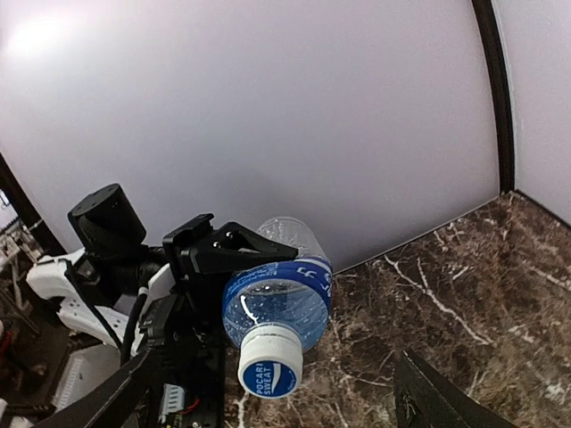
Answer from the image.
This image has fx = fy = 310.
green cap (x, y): not found
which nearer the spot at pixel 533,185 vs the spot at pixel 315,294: spot at pixel 315,294
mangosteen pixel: not in the image
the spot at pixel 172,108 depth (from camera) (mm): 465
